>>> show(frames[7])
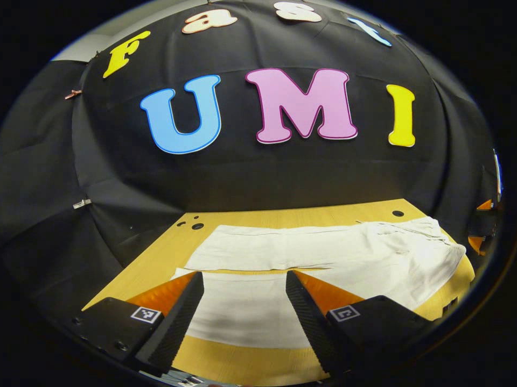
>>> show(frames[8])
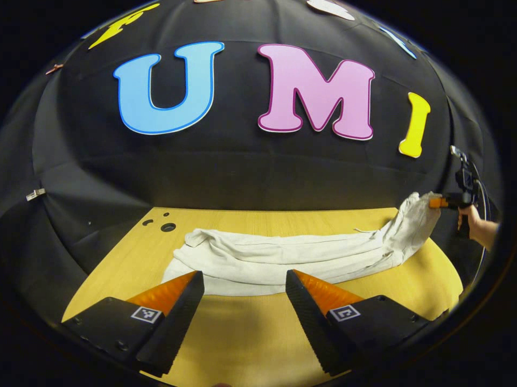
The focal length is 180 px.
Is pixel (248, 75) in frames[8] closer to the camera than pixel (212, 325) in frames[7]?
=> no
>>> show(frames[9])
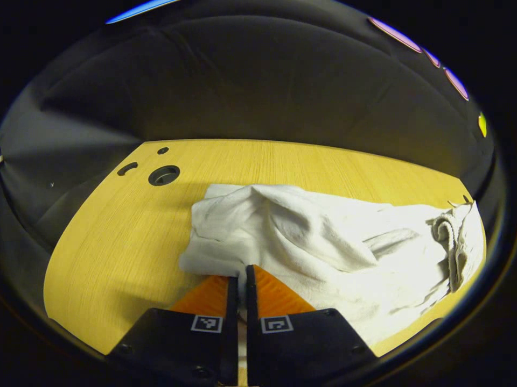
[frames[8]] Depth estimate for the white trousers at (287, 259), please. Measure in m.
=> 0.393 m
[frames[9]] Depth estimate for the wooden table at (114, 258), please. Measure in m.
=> 0.128 m
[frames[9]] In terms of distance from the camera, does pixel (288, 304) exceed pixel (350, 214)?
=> no
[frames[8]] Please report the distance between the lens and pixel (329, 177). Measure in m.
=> 0.517 m
